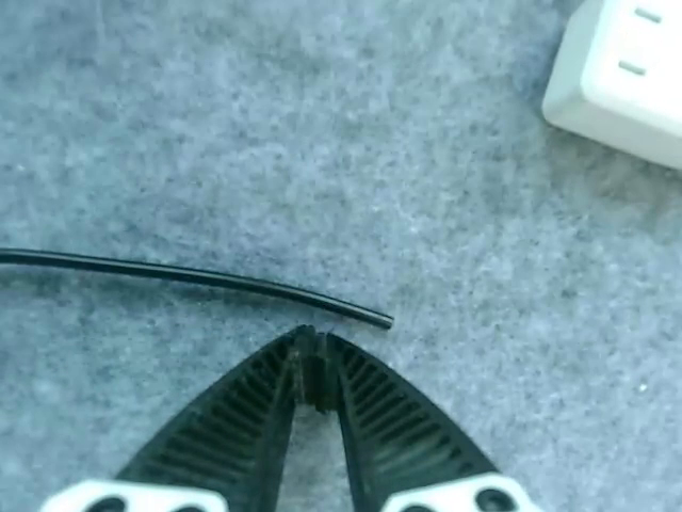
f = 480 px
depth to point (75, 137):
14 cm
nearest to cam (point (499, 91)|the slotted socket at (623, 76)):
the slotted socket at (623, 76)
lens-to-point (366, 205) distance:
15 cm
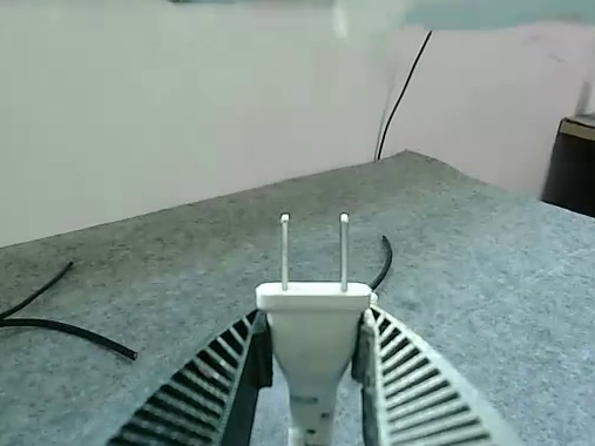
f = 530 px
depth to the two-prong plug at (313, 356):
13 cm
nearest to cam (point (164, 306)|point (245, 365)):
point (245, 365)
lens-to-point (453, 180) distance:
71 cm
